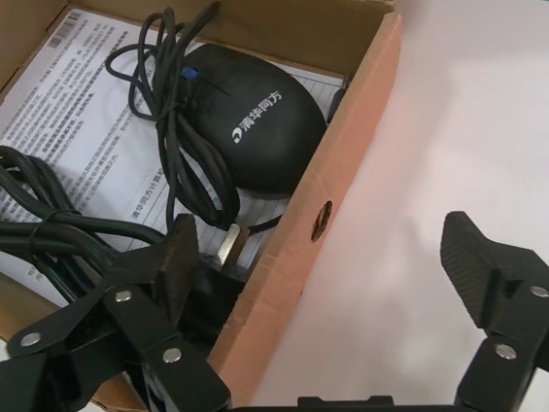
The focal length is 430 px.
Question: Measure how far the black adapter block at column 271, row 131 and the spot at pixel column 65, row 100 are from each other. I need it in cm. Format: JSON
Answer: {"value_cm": 15.2}

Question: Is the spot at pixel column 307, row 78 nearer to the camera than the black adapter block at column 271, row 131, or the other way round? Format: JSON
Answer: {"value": "black adapter block at column 271, row 131"}

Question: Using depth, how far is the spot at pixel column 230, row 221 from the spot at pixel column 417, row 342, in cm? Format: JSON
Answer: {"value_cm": 9.7}

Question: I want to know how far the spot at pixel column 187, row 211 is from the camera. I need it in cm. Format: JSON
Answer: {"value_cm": 21.5}

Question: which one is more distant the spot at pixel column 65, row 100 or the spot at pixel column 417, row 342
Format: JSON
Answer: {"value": "spot at pixel column 65, row 100"}

